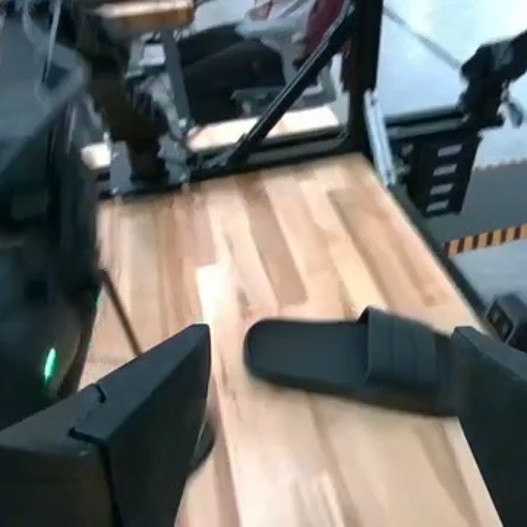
Operator: If you faced the camera, which of your ears, right or left, would be farther from the black slide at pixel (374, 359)? Format: JSON
Robot: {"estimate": "right"}
Operator: In a selfie-style mirrored version of this photo, is the black slide on the left side? Format: JSON
Robot: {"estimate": "yes"}
